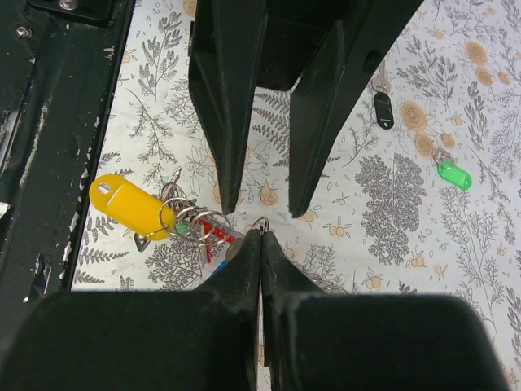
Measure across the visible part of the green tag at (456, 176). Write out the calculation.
True size ~ 4.7 cm
Endpoints: (438, 164), (470, 185)
Size in pixels = sqrt((470 - 438)**2 + (185 - 164)**2) = 38 px
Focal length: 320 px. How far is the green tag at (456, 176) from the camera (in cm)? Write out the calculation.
Distance from the camera = focal length * true size / size in pixels = 320 * 4.7 / 38 = 39.6 cm
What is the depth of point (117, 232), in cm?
26.2
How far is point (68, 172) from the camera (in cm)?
26.5
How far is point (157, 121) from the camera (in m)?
0.299
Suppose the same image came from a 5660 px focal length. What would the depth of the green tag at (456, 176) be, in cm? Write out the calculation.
Distance from the camera = focal length * true size / size in pixels = 5660 * 4.7 / 38 = 700.1 cm
